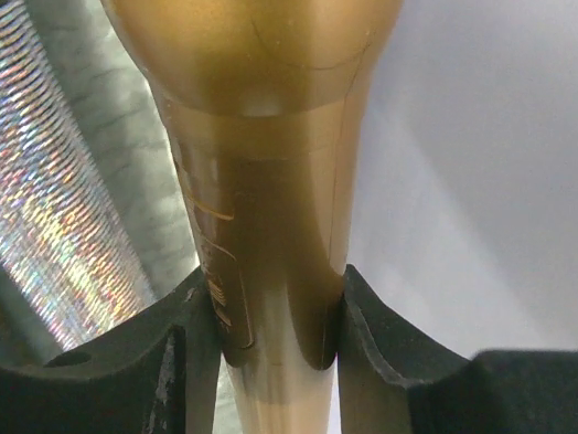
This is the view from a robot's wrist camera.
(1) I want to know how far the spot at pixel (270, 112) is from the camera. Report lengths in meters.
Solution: Along the camera's viewing axis, the spot at pixel (270, 112) is 0.070 meters out.
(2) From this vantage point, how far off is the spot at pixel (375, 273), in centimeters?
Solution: The z-distance from the camera to the spot at pixel (375, 273) is 24.0 centimeters.
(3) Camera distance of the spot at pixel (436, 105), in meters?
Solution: In camera coordinates, the spot at pixel (436, 105) has a depth of 0.180 meters.
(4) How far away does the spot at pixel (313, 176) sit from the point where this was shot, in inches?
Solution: The camera sees the spot at pixel (313, 176) at a depth of 3.2 inches.
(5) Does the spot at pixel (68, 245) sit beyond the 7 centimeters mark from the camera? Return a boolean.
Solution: True
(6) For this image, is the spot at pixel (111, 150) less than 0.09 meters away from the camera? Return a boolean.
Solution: False
